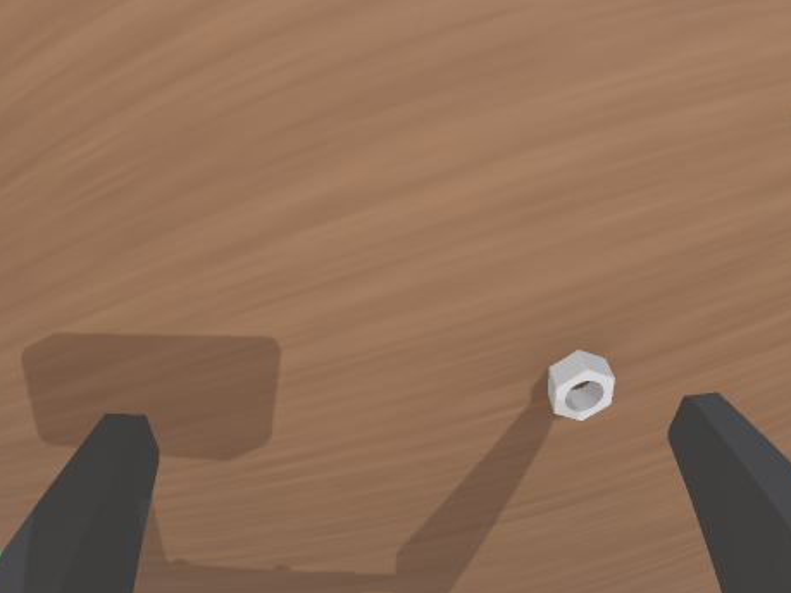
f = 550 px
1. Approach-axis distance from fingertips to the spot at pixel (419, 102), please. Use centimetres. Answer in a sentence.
I'd say 4.3 cm.
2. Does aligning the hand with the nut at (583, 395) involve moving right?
yes
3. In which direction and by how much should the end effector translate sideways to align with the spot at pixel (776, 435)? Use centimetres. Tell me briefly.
13.8 cm to the right, approximately.
